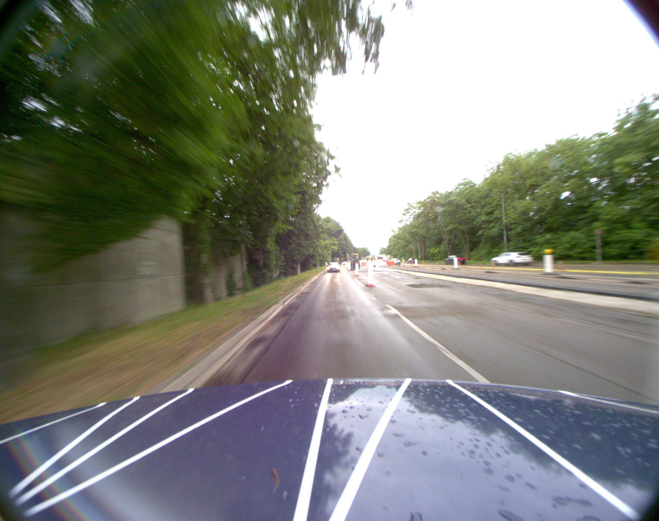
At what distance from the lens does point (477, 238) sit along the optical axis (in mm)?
43683

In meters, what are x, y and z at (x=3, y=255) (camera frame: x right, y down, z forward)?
(-3.67, -0.08, 2.59)

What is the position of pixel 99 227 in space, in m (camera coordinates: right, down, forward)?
(-5.97, -0.92, 5.96)

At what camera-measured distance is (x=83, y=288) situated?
5724 millimetres

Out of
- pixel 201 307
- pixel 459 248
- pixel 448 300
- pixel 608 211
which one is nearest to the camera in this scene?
pixel 448 300

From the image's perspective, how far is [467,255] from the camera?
142ft

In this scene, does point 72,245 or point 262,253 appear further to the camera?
point 262,253

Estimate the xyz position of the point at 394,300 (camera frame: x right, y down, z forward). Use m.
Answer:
(2.48, 1.48, 9.04)

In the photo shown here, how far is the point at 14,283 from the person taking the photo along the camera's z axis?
9.09 feet

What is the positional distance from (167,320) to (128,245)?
2374 millimetres

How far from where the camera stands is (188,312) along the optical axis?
850 centimetres

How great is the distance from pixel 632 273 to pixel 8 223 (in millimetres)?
23163

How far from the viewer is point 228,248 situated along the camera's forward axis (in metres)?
11.4

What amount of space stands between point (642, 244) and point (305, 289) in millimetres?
27114

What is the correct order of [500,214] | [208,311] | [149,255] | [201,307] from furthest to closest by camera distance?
[500,214], [201,307], [208,311], [149,255]

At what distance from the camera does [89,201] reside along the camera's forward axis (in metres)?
5.78

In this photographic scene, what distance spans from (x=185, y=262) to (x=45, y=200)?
6431mm

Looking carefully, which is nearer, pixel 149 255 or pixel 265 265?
pixel 149 255

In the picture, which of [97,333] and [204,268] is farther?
[204,268]

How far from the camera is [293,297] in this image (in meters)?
10.2

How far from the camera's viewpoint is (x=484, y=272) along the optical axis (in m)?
18.5

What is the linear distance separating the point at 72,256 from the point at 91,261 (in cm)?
36

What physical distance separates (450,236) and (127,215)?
57.7 m
